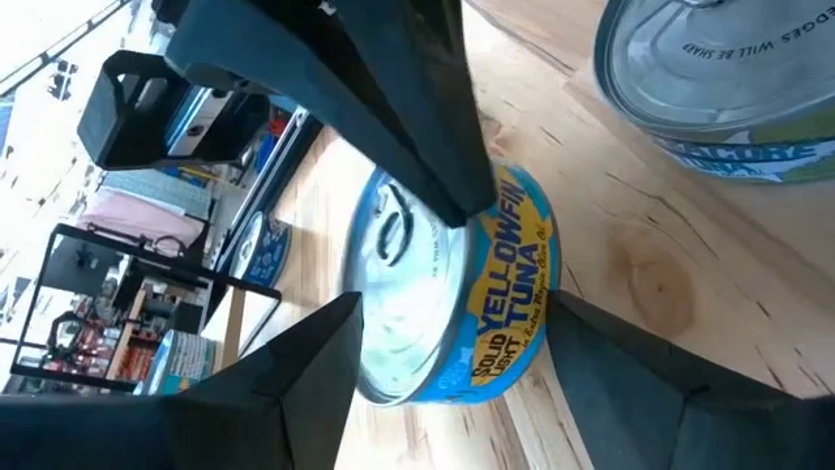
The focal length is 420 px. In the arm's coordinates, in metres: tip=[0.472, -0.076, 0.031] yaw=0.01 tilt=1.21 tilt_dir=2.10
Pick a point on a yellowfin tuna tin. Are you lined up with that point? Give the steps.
Yellowfin tuna tin: at (449, 294)
Where the gripper would land if it went straight down: (459, 312)
Offset right in the picture ≈ 0.011 m (measured parallel to the ground, though from here the point appears left of the landing spot)
Offset up in the picture ≈ -0.003 m
Picture right, in the arm's axes = (cos(yaw), sin(yaw)) = (cos(0.01), sin(0.01)) = (1.000, 0.010)
Picture up, in the arm's axes = (-sin(yaw), cos(yaw)) = (-0.010, 1.000)
Move = offset right · picture right + offset up · picture up = 0.011 · (1.000, 0.010) + (-0.003) · (-0.010, 1.000) = (0.011, -0.003) m
Target = tip + move = (0.472, -0.076) + (0.011, -0.003) = (0.483, -0.079) m
Distance to move = √(0.011² + (-0.003)²) = 0.011 m
Lined up (within 0.02 m)? 0.011 < 0.02, so yes
